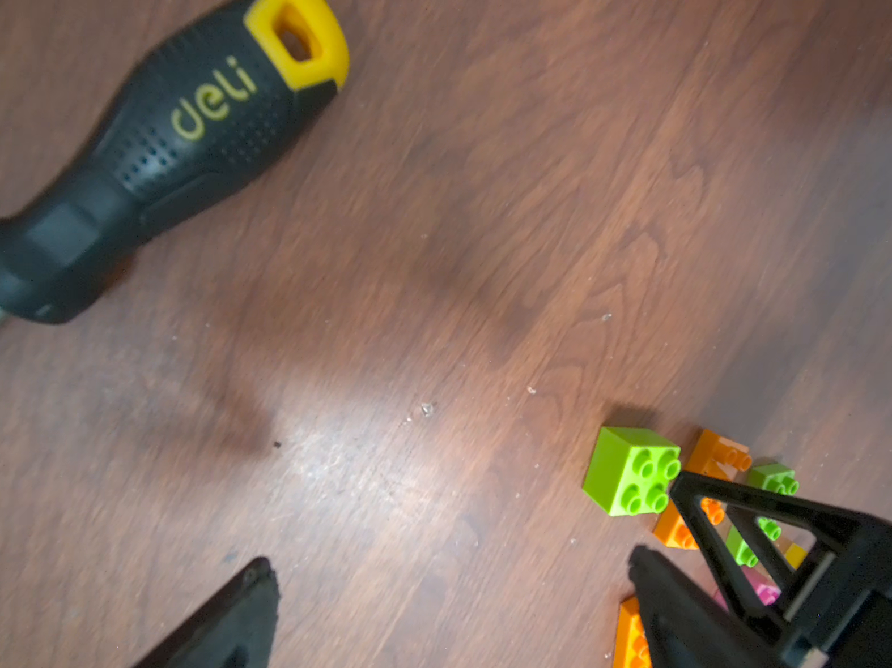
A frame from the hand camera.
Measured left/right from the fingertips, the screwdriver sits 5.1 cm to the left.
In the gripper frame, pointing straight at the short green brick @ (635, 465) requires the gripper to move down.
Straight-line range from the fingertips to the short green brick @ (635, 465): 11.1 cm.
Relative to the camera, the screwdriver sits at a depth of 7.9 cm.
